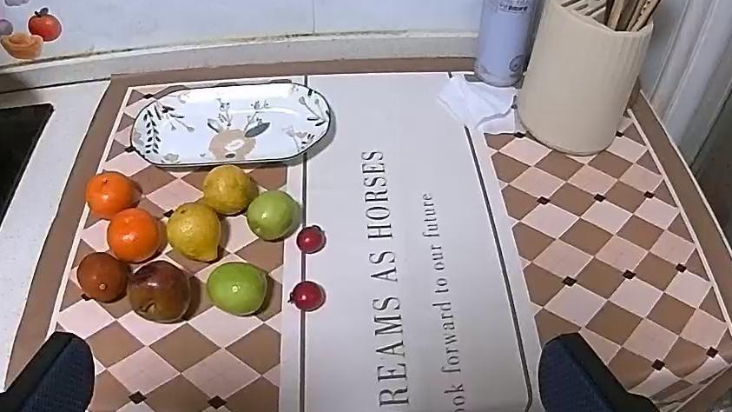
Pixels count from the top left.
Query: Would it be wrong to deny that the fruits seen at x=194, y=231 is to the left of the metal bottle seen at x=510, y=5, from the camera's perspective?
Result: yes
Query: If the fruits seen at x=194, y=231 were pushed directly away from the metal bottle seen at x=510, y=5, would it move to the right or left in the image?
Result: left
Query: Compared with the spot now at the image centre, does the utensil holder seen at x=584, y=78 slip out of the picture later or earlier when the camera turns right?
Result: later
